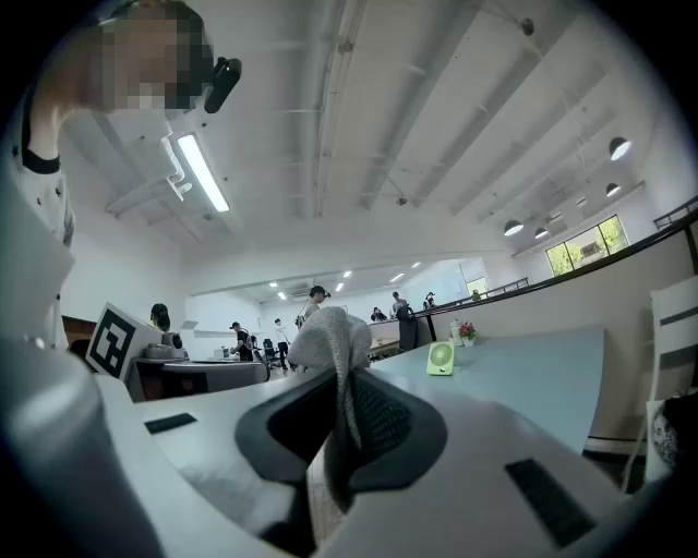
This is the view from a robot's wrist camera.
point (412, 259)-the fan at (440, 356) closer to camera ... The fan at (440, 356).
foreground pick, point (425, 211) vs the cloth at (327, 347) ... The cloth at (327, 347).
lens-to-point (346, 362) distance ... 0.09 m.
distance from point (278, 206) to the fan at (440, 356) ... 3.30 m.
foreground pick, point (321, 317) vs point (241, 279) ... Point (321, 317).
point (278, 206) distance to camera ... 2.81 m.
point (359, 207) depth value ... 3.62 m.
